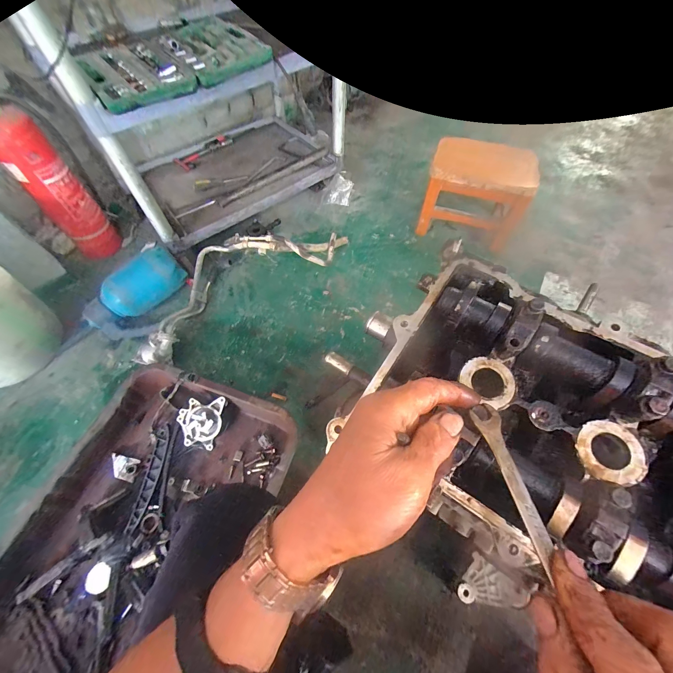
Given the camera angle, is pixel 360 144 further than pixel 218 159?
Yes

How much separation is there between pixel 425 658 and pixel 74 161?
151.6 centimetres

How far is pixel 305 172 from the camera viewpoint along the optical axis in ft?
3.502

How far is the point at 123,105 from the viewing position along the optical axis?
599 millimetres

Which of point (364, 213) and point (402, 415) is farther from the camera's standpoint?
point (364, 213)

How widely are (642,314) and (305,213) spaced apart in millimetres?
1071

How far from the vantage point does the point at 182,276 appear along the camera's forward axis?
36.22 inches

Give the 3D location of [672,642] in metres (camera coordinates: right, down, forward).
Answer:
(0.130, 0.118, 0.115)

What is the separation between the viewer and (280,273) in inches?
38.15

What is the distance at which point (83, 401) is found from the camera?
75.3cm

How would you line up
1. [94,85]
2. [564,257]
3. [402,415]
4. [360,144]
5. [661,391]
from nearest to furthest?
[402,415] < [661,391] < [94,85] < [564,257] < [360,144]

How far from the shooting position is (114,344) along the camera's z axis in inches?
32.39

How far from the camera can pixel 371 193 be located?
1.114 m

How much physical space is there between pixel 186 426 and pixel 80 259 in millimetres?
839

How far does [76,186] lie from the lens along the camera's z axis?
93.6 cm

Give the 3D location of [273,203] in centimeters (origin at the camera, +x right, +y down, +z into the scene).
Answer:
(-21.8, -46.1, 103.0)

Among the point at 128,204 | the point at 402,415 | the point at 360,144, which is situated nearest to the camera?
the point at 402,415

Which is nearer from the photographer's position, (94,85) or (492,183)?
(94,85)

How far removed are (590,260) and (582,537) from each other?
100.2 cm

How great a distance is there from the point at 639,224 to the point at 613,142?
0.545 m

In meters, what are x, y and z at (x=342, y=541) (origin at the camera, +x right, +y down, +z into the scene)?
(0.003, 0.099, 0.143)

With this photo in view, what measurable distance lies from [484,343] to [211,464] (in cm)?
67.2

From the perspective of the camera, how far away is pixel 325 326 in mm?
889
